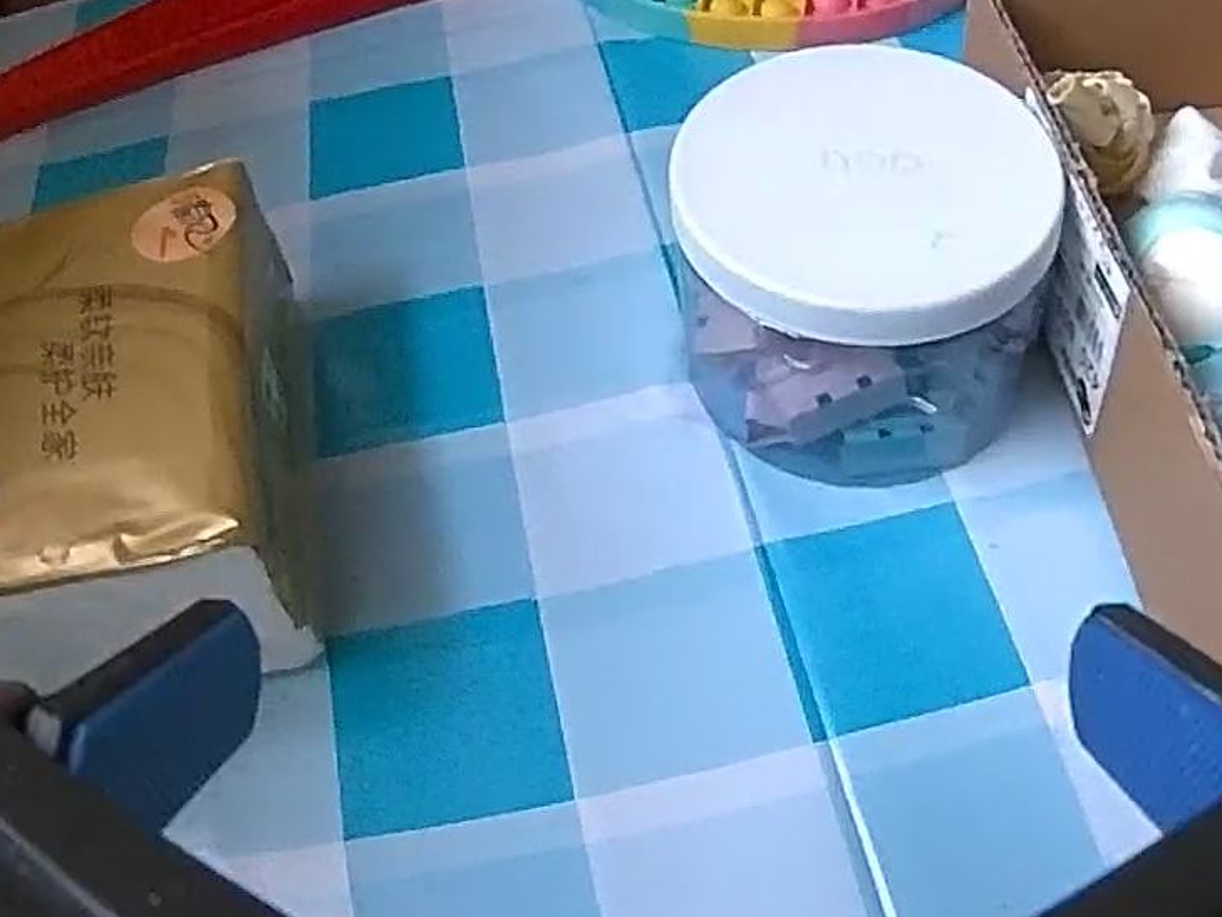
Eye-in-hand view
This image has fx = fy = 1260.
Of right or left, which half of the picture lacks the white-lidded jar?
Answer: left
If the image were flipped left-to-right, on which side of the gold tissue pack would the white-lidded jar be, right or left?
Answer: left
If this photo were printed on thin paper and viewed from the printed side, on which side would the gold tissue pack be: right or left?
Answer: left
